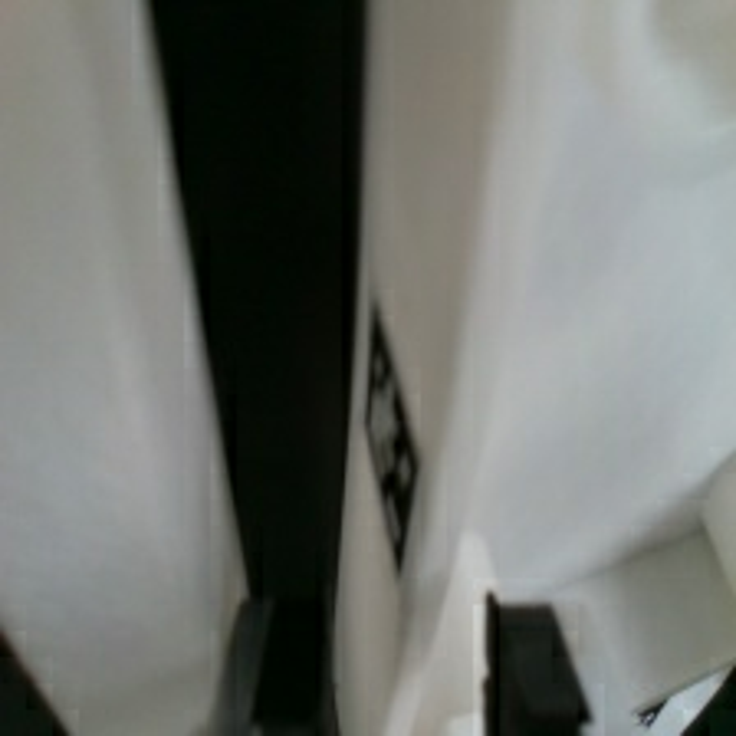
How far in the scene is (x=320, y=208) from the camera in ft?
0.273

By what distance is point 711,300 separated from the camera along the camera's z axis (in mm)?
123

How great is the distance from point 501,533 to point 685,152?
65 mm

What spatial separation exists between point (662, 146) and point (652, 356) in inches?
1.61

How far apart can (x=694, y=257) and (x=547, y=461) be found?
42 millimetres

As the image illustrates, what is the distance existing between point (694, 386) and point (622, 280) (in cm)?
4.7

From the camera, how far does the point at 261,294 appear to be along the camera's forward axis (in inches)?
3.44

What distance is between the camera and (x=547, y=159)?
0.289 feet

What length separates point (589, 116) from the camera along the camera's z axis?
0.284 feet

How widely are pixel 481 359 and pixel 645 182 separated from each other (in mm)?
36

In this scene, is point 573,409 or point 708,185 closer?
point 708,185

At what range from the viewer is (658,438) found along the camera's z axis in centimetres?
14.6

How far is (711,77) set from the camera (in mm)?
90

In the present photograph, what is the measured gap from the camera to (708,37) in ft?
0.282

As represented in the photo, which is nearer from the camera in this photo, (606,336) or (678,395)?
(606,336)

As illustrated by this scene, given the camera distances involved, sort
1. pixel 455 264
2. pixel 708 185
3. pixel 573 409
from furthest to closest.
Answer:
pixel 573 409 → pixel 708 185 → pixel 455 264

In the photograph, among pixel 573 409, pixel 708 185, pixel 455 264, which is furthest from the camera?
pixel 573 409

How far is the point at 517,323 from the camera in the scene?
0.094 m

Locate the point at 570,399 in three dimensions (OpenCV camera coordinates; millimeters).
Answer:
(47, 5, 123)

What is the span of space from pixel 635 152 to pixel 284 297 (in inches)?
2.53

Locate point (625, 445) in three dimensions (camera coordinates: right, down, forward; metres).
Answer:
(0.069, 0.013, 0.142)

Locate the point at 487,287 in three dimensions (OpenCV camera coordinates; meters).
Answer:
(0.019, -0.007, 0.087)

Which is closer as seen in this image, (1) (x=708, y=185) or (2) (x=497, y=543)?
(1) (x=708, y=185)
